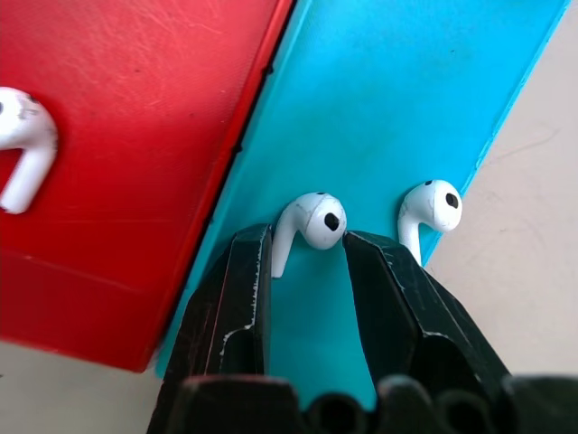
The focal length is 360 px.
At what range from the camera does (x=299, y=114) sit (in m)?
0.10

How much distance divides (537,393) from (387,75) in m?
0.09

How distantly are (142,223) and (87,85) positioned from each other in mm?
37

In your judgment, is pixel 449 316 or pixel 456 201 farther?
pixel 456 201

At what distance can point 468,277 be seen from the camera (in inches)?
5.32

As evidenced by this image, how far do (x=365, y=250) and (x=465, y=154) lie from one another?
5.9 centimetres

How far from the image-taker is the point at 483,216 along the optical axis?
0.430 feet

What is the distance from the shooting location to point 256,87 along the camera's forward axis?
8.1cm

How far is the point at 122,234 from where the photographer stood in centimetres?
9.6

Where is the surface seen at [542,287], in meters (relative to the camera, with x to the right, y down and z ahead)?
(0.104, 0.029, 0.142)

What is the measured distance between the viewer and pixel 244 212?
0.10 metres

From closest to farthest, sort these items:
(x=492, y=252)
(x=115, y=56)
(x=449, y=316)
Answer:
(x=449, y=316) < (x=115, y=56) < (x=492, y=252)

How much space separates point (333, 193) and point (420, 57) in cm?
4.8

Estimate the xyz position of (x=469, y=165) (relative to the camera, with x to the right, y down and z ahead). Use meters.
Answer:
(0.061, -0.017, 0.117)

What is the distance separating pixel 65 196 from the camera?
0.299 feet

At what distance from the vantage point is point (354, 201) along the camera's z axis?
0.364ft

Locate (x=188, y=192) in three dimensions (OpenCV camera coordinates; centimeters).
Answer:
(-2.7, -0.7, 9.7)

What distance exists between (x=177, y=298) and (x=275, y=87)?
0.06m

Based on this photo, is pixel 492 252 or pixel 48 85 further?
pixel 492 252

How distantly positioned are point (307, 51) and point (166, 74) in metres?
0.04

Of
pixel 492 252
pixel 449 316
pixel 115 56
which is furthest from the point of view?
pixel 492 252

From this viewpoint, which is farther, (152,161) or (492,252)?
(492,252)

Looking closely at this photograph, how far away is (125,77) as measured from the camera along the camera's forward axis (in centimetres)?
8.9
